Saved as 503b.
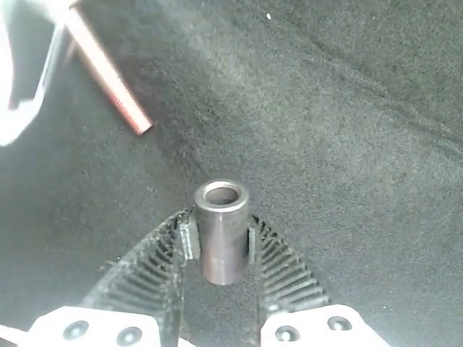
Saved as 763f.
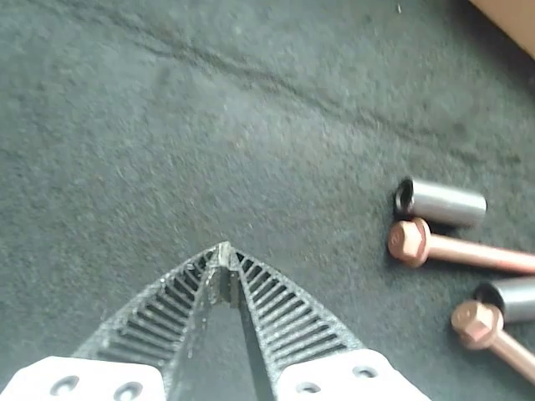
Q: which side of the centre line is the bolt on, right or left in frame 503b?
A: Left
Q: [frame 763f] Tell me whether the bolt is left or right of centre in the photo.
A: Right
